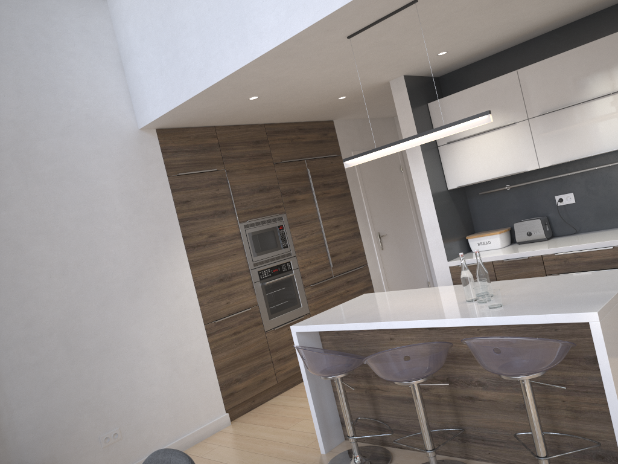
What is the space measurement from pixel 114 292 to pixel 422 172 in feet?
8.80

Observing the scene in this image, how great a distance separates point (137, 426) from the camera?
3.87 m

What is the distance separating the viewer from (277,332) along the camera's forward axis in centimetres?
493

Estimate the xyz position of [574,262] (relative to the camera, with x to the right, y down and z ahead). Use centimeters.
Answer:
(194, 22, 391)

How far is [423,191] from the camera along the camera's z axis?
15.3 ft

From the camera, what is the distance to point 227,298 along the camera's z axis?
15.1 feet

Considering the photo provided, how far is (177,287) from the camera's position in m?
4.27

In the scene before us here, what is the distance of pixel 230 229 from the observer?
4.73 metres

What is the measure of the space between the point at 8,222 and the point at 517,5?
140 inches

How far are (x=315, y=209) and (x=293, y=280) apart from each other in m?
3.28

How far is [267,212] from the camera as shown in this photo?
16.6 ft

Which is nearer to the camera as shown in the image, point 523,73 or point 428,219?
point 523,73

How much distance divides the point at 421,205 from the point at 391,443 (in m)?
2.13

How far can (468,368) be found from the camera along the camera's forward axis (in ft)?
9.31

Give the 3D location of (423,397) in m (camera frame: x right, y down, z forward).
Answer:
(0.66, 0.95, 3.07)

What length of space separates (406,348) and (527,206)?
2.65 m

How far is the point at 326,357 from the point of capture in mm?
2979

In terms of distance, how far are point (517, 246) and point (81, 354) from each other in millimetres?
3526

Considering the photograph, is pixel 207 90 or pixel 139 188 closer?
pixel 207 90

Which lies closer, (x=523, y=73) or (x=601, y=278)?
(x=601, y=278)

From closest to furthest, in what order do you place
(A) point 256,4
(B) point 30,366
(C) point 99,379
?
(A) point 256,4
(B) point 30,366
(C) point 99,379

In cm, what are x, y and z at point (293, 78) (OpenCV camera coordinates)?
(-11, -110, 385)

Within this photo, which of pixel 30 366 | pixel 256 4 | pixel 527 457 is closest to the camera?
pixel 527 457
